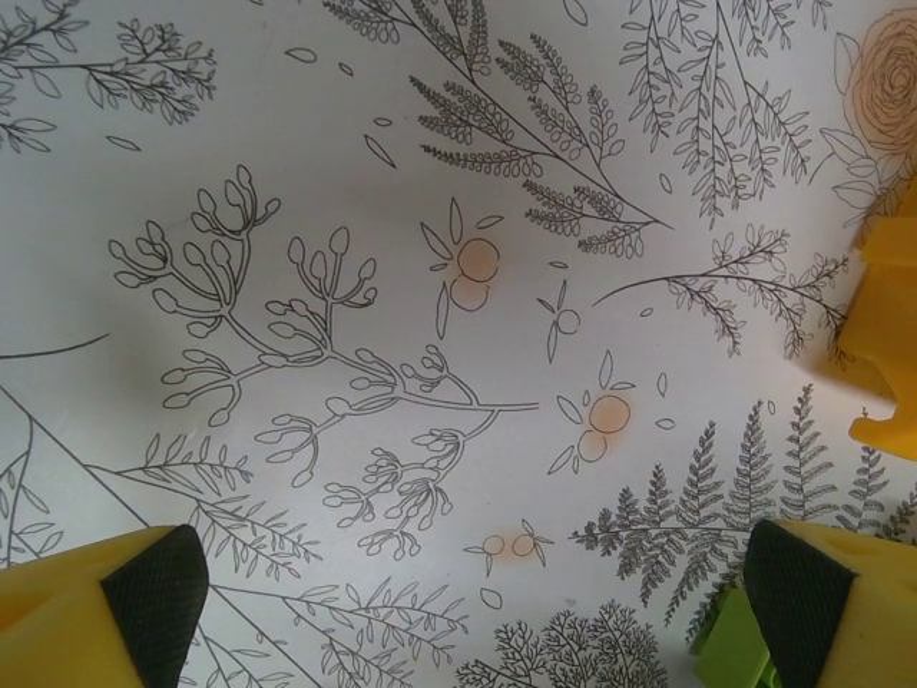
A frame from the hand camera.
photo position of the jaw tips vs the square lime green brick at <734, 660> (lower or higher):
higher
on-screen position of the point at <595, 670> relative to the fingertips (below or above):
below
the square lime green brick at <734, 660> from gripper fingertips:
13 cm
